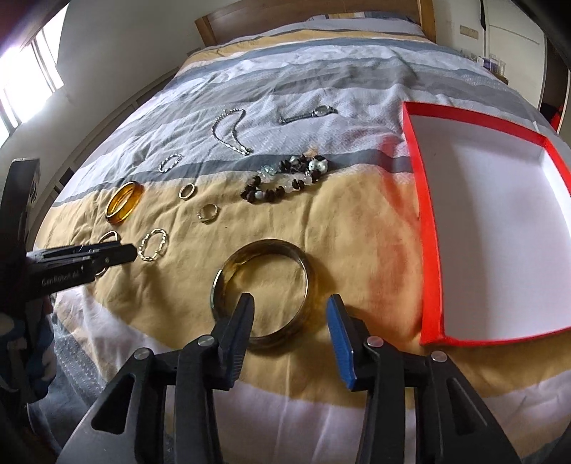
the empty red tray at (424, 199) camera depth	123 mm
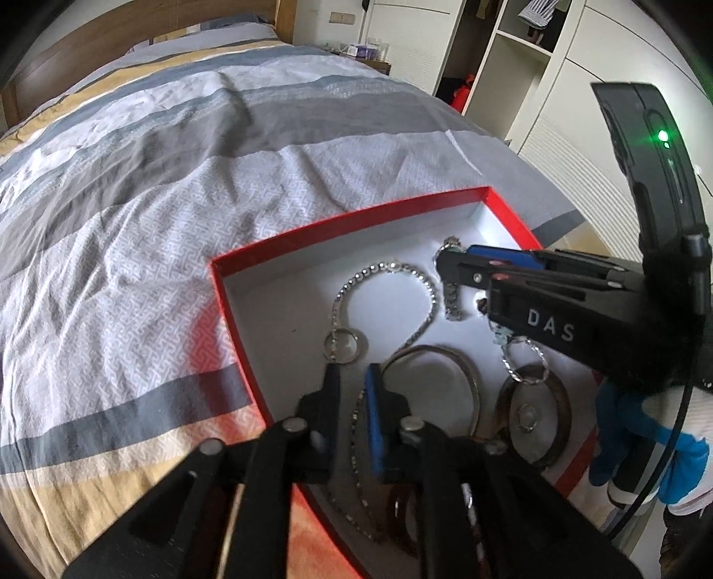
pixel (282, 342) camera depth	142 mm
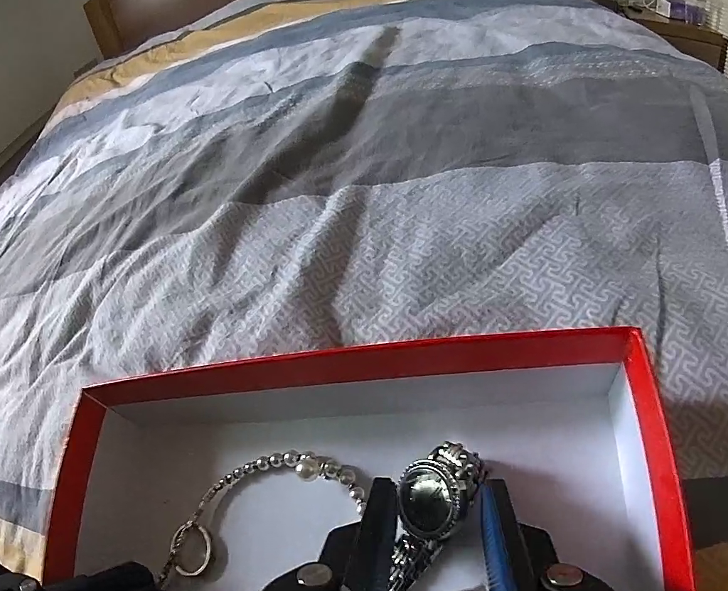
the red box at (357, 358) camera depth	124 mm
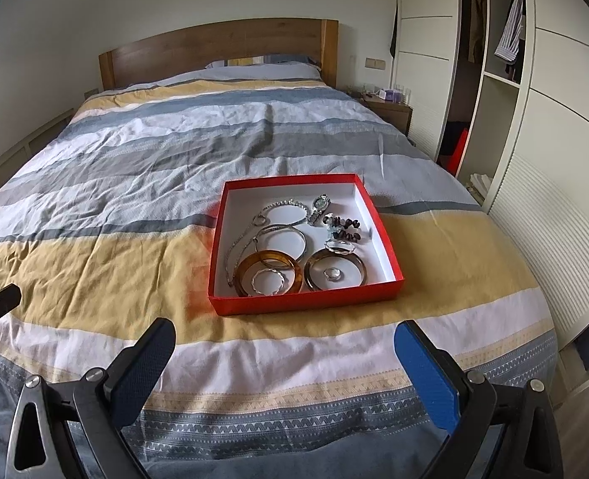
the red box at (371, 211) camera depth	341 mm
